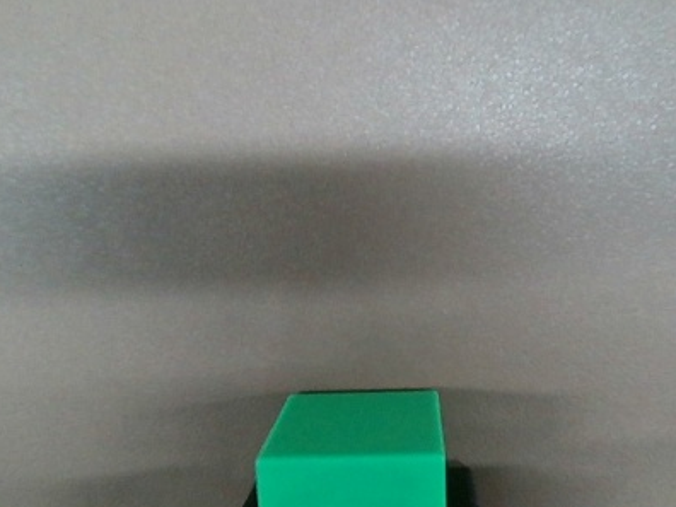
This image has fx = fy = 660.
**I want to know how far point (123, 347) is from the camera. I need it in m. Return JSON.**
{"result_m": 0.163}

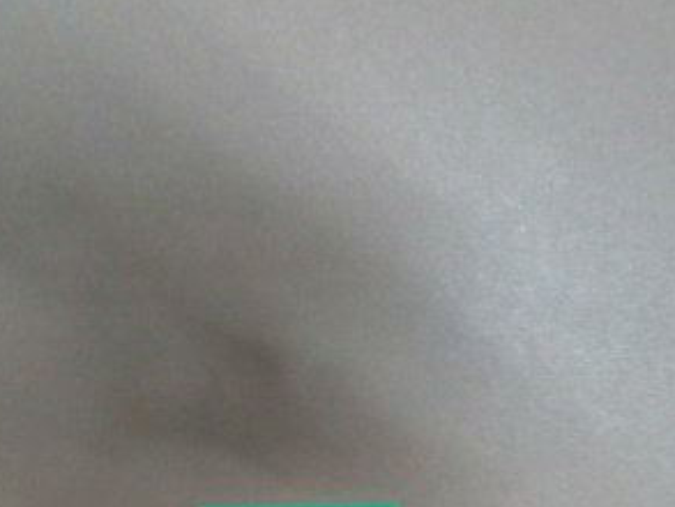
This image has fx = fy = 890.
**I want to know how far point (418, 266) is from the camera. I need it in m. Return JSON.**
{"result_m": 0.254}

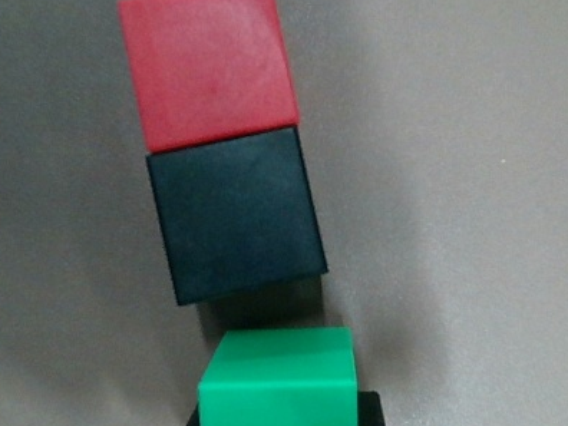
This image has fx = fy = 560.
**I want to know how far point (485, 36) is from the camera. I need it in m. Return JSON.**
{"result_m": 0.163}

